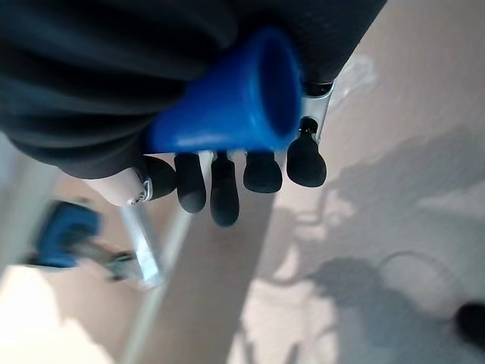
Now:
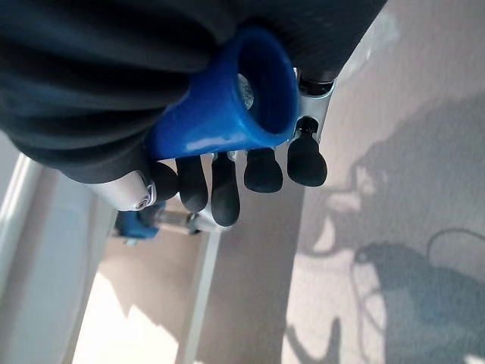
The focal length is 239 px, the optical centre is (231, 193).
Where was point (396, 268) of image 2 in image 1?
[352, 305]
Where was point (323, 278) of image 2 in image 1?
[281, 308]
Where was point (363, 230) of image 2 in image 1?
[324, 263]
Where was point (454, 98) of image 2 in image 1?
[419, 147]
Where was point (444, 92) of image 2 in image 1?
[411, 139]
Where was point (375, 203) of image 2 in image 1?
[338, 238]
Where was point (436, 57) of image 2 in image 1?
[407, 105]
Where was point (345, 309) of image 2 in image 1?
[299, 343]
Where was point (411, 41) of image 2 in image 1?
[387, 87]
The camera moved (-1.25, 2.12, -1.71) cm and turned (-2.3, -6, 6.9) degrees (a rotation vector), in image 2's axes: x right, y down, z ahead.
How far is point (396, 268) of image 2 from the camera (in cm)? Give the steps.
Same point in image 1: (352, 305)
Lens distortion: small
Corrected for the turn = (352, 305) rotated by (2.3, 6, -6.9) degrees = (396, 283)
Disparity in y = 283 - 268 = 15 px
Pixels from centre = 283 - 193 = 90 px
Depth = (focal length * move down - pixels from centre * move ahead) / disparity = (239 * 2.12 - 90 * (-1.71)) / 15 = (506.68 - (-153.9)) / 15 = 660.58 / 15 = 44.0 cm
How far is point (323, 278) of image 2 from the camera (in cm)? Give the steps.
Same point in image 1: (281, 308)
Lens distortion: small
Corrected for the turn = (281, 308) rotated by (2.3, 6, -6.9) degrees = (320, 291)
Disparity in y = 291 - 278 = 13 px
Pixels from centre = 291 - 193 = 98 px
Depth = (focal length * move down - pixels from centre * move ahead) / disparity = (239 * 2.12 - 98 * (-1.71)) / 13 = (506.68 - (-167.58)) / 13 = 674.26 / 13 = 51.9 cm
